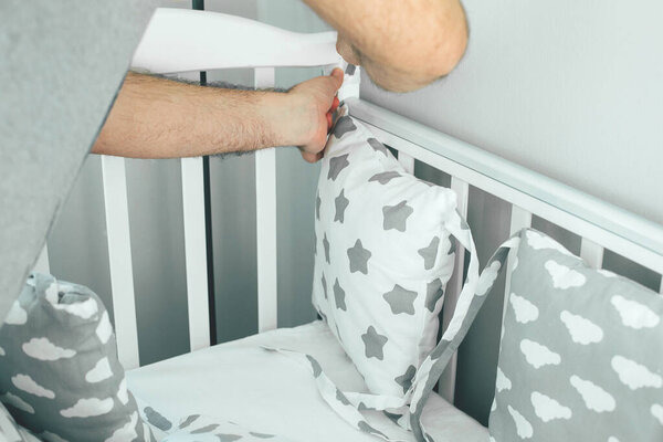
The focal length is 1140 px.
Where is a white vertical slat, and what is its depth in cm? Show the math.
Pixel: (265, 222)
Edge pixels: (263, 67), (265, 330)
Span in pixels = √((265 - 263)² + (330 - 67)²) = 263 px
Physical span ≈ 34.1 cm
Distance = focal length · physical span / span in pixels = 1140 · 34.1 / 263 = 147.8 cm
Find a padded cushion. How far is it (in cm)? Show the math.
Pixel: (379, 256)
Edge pixels: (346, 106), (397, 396)
Span in pixels = √((397 - 346)² + (396 - 106)²) = 294 px
Physical span ≈ 34.0 cm
Distance = focal length · physical span / span in pixels = 1140 · 34.0 / 294 = 131.8 cm
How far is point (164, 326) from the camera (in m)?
1.620
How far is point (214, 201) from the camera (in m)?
1.591
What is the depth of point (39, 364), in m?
1.095
